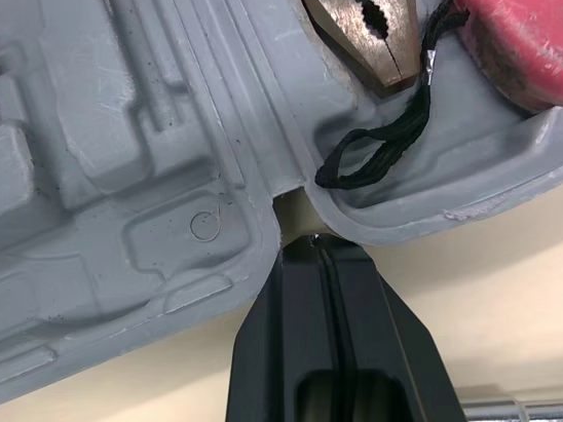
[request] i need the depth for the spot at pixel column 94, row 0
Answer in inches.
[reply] 4.0 in
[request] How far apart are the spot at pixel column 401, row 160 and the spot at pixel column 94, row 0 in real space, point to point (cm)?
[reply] 8.7 cm
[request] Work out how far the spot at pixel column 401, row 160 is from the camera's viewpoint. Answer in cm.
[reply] 9.7 cm
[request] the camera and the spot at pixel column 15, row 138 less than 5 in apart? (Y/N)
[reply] Y
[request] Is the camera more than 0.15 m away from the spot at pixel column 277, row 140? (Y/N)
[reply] N
